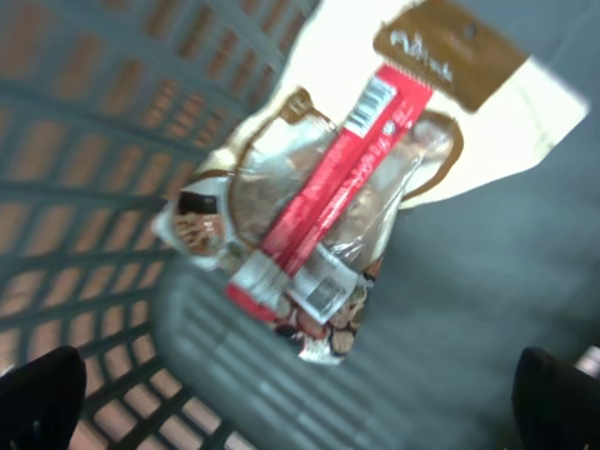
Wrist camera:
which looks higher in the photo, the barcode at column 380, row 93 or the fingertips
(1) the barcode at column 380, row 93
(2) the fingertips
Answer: 1
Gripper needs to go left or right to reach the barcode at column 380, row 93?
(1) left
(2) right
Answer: 2
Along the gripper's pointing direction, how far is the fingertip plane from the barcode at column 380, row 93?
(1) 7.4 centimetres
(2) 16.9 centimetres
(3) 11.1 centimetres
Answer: 2
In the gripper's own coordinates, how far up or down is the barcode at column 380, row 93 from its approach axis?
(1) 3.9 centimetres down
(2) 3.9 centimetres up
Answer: 2
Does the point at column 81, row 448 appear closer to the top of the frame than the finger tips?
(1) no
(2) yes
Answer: 1
